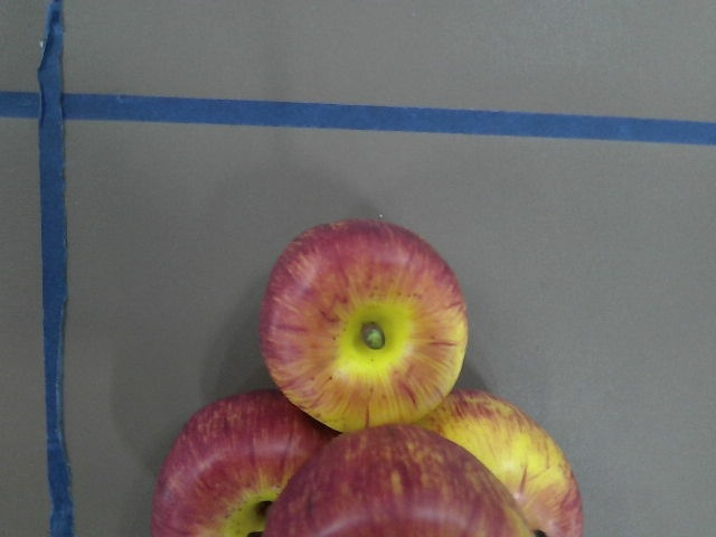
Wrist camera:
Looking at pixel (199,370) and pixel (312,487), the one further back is pixel (199,370).
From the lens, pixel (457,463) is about 14.0 cm away.
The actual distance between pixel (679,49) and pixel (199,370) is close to 23.8 cm.
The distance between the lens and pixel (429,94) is 20.7 cm.
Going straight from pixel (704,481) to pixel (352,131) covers 22.3 cm.
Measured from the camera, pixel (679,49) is 21.4 cm away.
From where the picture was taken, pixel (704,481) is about 23.6 cm away.
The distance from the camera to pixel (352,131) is 20.5 cm.
